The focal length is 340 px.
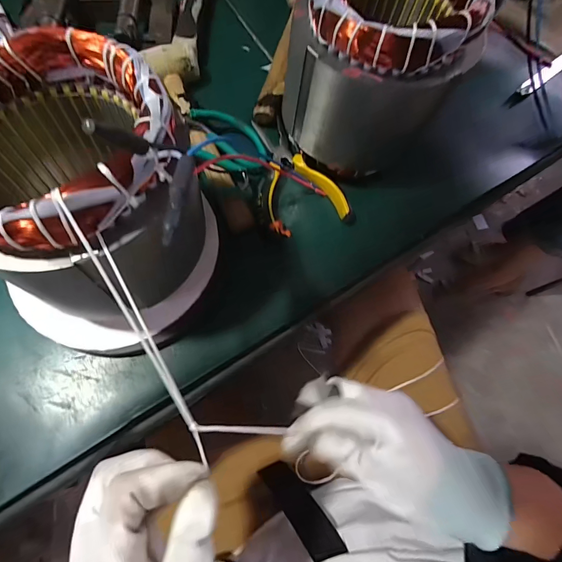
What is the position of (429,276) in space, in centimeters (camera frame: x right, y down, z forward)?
(51.1, -2.7, 126.8)

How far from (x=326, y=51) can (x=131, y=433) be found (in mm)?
349

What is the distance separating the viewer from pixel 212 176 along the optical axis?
0.346m

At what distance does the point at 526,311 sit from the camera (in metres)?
1.382

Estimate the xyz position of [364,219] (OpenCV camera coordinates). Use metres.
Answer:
(0.087, -0.068, 0.373)

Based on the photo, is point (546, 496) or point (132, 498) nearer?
point (132, 498)

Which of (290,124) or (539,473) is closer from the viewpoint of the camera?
(539,473)

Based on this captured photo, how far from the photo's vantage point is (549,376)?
1185 millimetres

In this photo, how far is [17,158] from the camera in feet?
0.712

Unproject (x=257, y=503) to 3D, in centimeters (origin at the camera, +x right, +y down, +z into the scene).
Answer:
(-3.1, 26.1, 42.8)

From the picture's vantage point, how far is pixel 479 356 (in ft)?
3.877

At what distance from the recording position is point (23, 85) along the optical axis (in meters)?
0.201

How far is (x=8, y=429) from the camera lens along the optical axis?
26.7cm

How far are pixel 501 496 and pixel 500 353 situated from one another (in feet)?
3.551

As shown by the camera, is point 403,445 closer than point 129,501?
No

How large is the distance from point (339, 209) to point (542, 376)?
116.7 centimetres

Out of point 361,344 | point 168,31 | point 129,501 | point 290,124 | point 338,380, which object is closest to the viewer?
point 129,501

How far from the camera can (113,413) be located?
0.916ft

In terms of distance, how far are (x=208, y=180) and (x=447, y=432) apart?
0.424 meters

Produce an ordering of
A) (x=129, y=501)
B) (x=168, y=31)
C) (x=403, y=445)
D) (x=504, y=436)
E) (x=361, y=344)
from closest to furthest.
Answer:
(x=129, y=501) < (x=403, y=445) < (x=168, y=31) < (x=361, y=344) < (x=504, y=436)

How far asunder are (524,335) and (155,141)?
1.369m

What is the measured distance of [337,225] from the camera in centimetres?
37.3

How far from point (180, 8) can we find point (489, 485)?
60.1 cm
